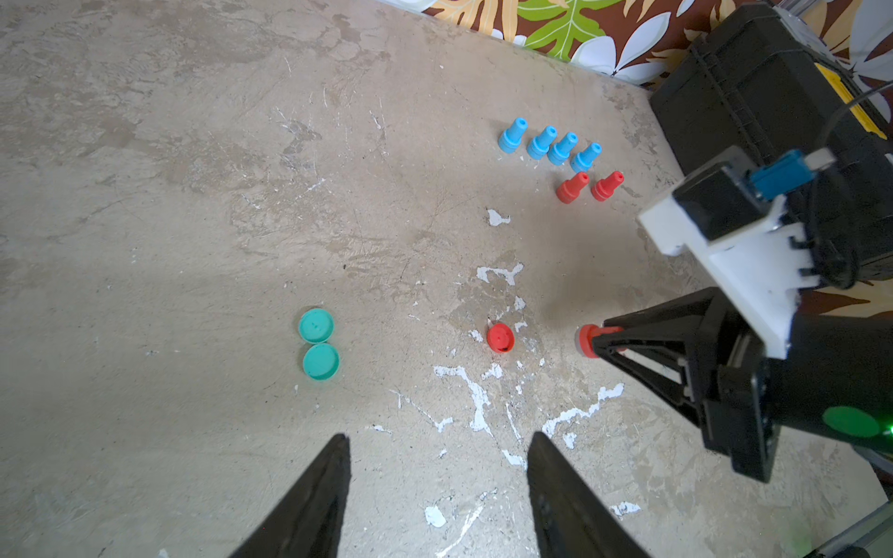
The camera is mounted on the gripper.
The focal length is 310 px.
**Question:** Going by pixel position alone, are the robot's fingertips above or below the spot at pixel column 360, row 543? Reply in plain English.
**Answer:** In the image, the robot's fingertips are above the spot at pixel column 360, row 543.

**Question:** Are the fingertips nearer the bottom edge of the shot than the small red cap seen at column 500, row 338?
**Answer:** Yes.

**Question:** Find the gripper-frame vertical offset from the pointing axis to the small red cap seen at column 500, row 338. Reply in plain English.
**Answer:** It's 10.2 cm down in the gripper's frame.

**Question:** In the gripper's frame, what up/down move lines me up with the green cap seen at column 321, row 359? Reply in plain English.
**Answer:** It's 7.5 cm down.

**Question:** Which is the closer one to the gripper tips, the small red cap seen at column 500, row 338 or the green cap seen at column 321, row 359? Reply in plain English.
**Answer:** It's the green cap that's closer.

